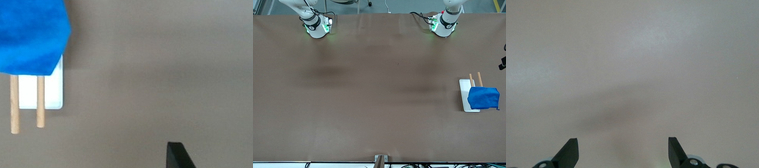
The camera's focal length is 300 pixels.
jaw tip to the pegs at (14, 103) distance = 38.1 cm
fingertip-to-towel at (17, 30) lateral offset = 11.8 cm left
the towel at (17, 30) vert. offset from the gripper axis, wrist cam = 6.1 cm up
